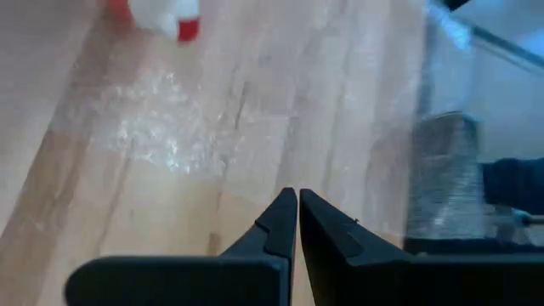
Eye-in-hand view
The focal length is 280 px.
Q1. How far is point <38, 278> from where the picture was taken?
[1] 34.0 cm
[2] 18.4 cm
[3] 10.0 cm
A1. 2

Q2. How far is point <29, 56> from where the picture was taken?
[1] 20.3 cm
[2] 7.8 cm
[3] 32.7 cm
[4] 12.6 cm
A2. 1

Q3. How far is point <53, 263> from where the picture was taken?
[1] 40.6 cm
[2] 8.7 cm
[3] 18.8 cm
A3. 3

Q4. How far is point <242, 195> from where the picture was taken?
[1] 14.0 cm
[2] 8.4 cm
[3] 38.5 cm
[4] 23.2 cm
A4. 4

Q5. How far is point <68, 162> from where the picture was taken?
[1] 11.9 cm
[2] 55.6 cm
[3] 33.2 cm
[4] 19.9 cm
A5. 4

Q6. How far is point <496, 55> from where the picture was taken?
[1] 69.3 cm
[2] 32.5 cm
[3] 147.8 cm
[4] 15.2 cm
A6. 3

